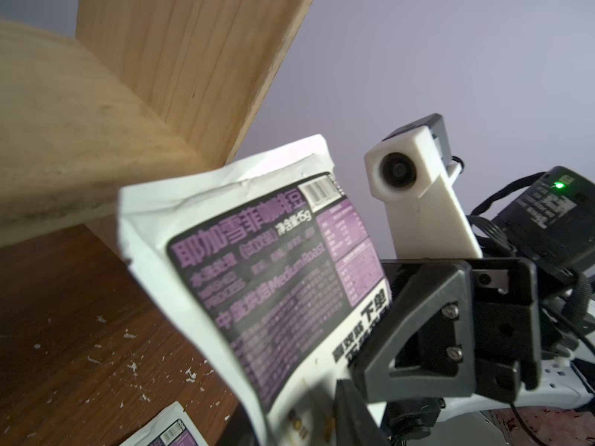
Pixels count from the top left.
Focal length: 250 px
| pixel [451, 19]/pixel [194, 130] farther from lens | Pixel [451, 19]. |
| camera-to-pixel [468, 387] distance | 115 millimetres. |
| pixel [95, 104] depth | 206 millimetres. |
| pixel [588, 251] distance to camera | 155 millimetres. |
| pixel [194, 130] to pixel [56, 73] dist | 101 millimetres. |
